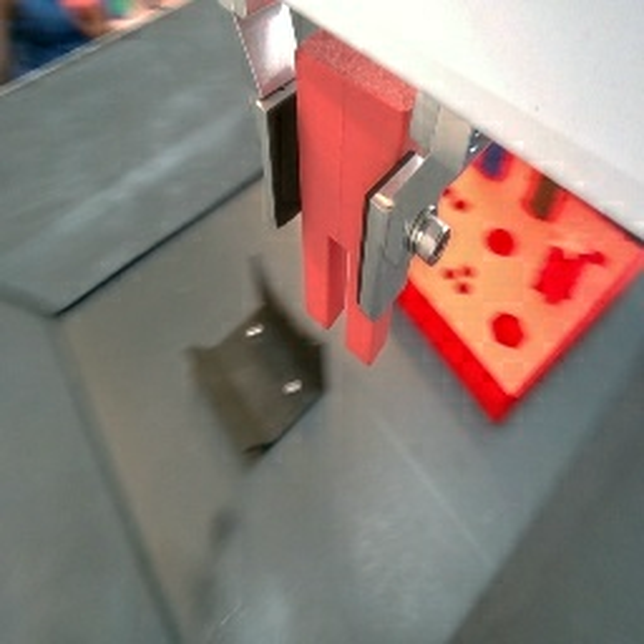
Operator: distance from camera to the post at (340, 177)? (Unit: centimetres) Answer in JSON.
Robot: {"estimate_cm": 12.9}
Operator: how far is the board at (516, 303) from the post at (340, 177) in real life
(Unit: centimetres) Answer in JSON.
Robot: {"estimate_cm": 35.8}
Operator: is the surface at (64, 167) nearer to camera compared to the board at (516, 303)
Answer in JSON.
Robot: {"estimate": false}
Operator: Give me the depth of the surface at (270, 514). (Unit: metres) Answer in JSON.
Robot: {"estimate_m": 0.388}
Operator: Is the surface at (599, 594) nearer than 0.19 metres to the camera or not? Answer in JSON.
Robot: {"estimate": false}
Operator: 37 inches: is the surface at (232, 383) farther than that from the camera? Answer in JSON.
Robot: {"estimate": false}
